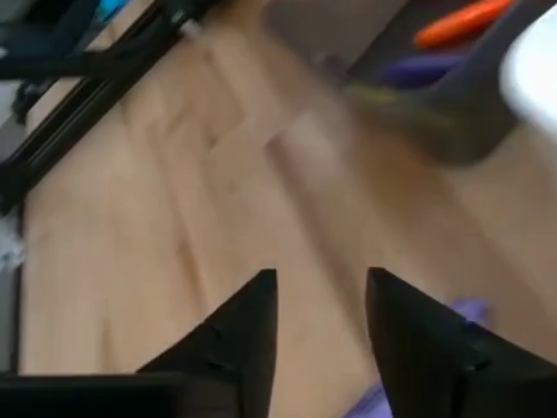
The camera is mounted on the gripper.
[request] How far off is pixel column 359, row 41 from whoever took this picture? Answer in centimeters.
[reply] The camera is 29.0 cm from pixel column 359, row 41.
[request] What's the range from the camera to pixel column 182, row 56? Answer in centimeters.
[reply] Close to 44.9 cm.
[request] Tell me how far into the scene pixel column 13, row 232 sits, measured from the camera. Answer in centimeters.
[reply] It's roughly 50.2 cm from the lens.
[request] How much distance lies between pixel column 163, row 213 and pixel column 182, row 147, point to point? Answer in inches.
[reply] approx 2.5 in
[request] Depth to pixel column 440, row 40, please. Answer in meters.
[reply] Depth: 0.255 m.
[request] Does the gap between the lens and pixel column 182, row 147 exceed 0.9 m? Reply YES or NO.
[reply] NO
